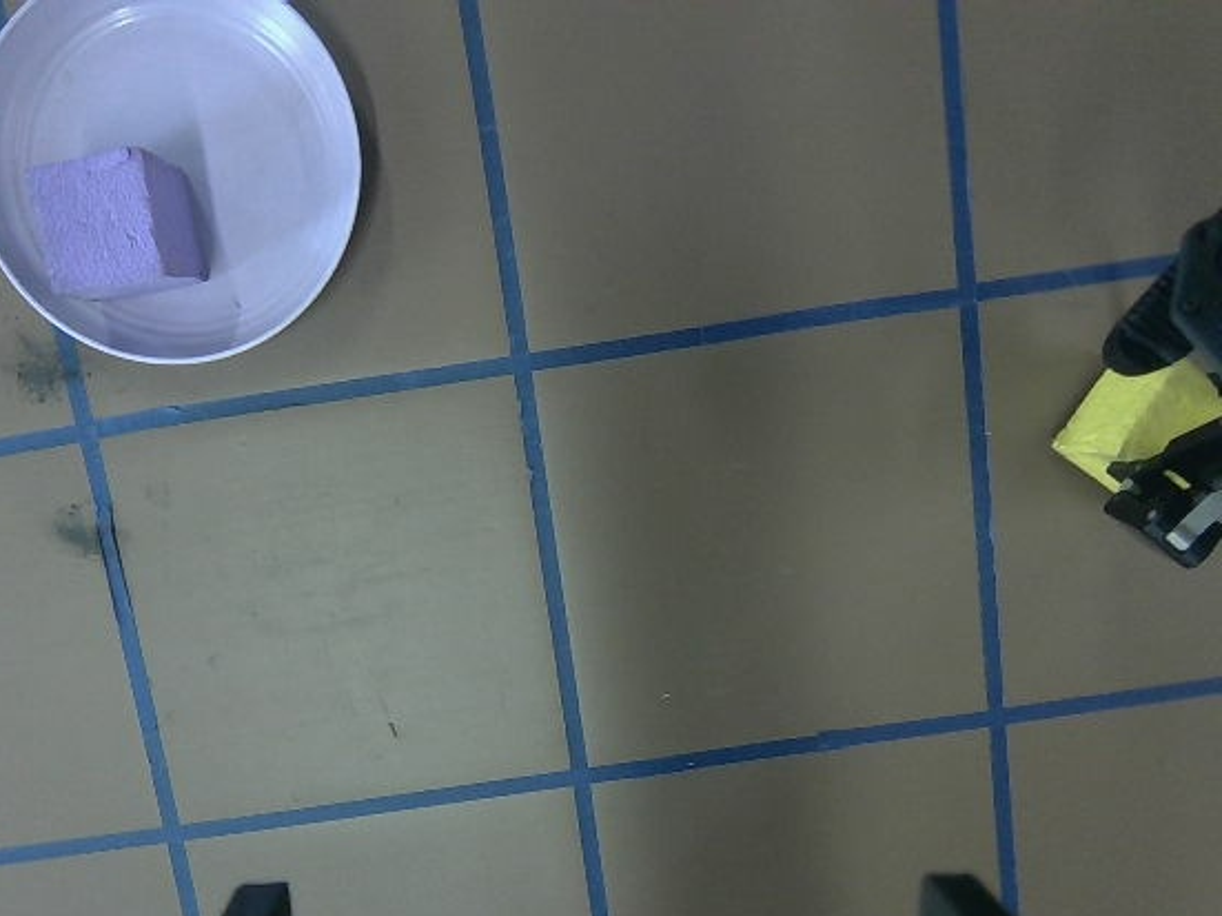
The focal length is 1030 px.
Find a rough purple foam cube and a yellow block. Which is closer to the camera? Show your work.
Rough purple foam cube: pixel (116, 211), depth ≈ 47.8 cm
Yellow block: pixel (1125, 420), depth ≈ 54.6 cm
Comparison: 47.8 < 54.6
Closer to the camera: rough purple foam cube
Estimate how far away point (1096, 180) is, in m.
0.538
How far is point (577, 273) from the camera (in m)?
0.547
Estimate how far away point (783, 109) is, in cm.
53.3
